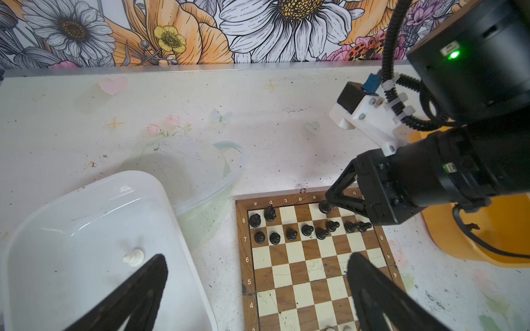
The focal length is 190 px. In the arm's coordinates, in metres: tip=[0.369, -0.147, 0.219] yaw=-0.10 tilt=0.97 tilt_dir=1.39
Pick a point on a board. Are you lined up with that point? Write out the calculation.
Board: at (297, 295)
Spot straight below the gripper: (240, 267)
Gap right in the picture ≈ 0.078 m
Gap up in the picture ≈ -0.032 m
Picture right, in the arm's axes = (cos(yaw), sin(yaw)) = (cos(-0.10), sin(-0.10)) = (0.995, -0.100)
Picture up, in the arm's axes = (-sin(yaw), cos(yaw)) = (0.100, 0.995)
Move = gap right * picture right + gap up * picture up = 0.078 * (0.995, -0.100) + (-0.032) * (0.100, 0.995) = (0.074, -0.040) m
Target = tip + move = (0.369, -0.147) + (0.074, -0.040) = (0.443, -0.187) m
Distance to move = sqrt(0.074^2 + (-0.040)^2) = 0.084 m
Lined up (within 0.02 m)? 0.084 >= 0.02, so no
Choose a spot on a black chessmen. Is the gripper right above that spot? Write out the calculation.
Black chessmen: at (254, 221)
Spot straight below the gripper: (240, 267)
Gap right in the picture ≈ 0.017 m
Gap up in the picture ≈ 0.056 m
Picture right, in the arm's axes = (cos(yaw), sin(yaw)) = (cos(-0.10), sin(-0.10)) = (0.995, -0.100)
Picture up, in the arm's axes = (-sin(yaw), cos(yaw)) = (0.100, 0.995)
Move = gap right * picture right + gap up * picture up = 0.017 * (0.995, -0.100) + 0.056 * (0.100, 0.995) = (0.023, 0.054) m
Target = tip + move = (0.369, -0.147) + (0.023, 0.054) = (0.392, -0.093) m
Distance to move = sqrt(0.023^2 + 0.054^2) = 0.059 m
Lined up (within 0.02 m)? 0.059 >= 0.02, so no
